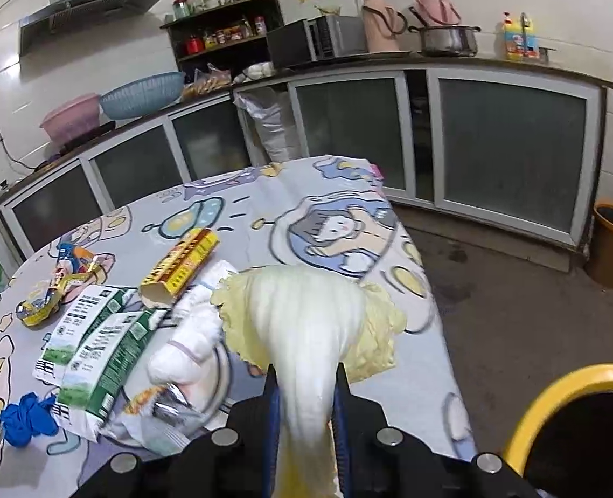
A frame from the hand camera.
Measured point to point, the surface at column 237, row 265 and the surface at column 76, row 232 are 0.568 m apart.
Between the surface at column 474, row 384 and the pale cabbage leaf located at column 305, row 327, the one more in the foreground is the pale cabbage leaf located at column 305, row 327.
The camera is separated from the surface at column 132, row 372 by 0.280 m.
Taking depth into account, the pale cabbage leaf located at column 305, row 327 and the surface at column 474, row 384 are 0.827 m apart.
